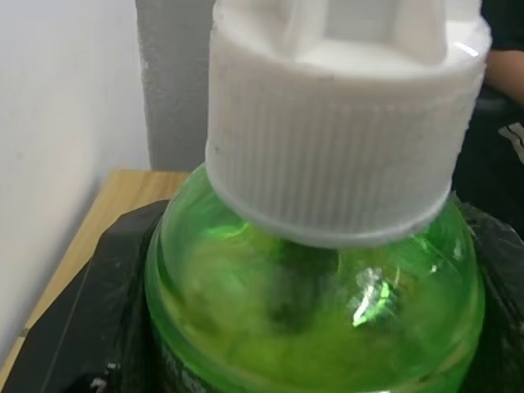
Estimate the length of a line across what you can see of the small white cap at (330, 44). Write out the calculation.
Real size ≈ 2.9 cm
Endpoints: (212, 40), (486, 51)
Size in pixels = √((486 - 212)² + (51 - 40)²) = 274 px
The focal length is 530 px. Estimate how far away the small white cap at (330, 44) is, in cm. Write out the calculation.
Depth = focal length × real size / size in pixels = 530 × 2.9 / 274 = 5.6 cm
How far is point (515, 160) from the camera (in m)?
0.85
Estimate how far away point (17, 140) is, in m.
0.38
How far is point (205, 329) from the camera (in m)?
0.06
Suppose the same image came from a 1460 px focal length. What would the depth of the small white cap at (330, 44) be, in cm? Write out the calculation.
Depth = focal length × real size / size in pixels = 1460 × 2.9 / 274 = 15.5 cm
